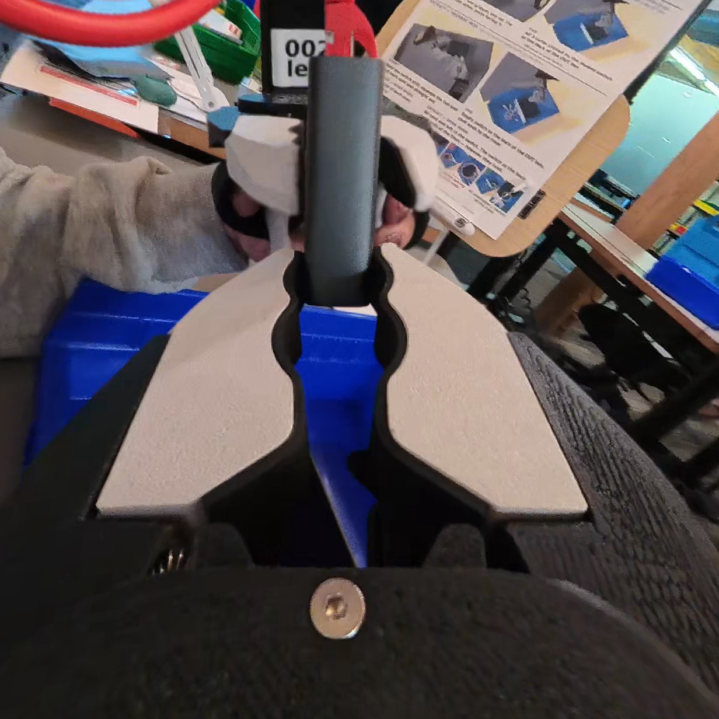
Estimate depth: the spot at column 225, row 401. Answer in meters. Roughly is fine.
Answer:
0.08 meters.
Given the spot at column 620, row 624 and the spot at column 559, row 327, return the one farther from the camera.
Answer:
The spot at column 559, row 327.
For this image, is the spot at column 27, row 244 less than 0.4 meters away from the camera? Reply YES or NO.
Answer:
YES.
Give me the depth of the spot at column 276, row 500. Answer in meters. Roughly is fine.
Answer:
0.08 meters.
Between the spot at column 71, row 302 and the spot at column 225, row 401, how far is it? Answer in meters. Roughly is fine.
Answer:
0.26 meters.
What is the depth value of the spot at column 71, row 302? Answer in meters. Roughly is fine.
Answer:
0.28 meters.
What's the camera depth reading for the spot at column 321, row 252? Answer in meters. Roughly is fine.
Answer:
0.11 meters.
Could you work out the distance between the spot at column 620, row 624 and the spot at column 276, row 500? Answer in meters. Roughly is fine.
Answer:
0.05 meters.
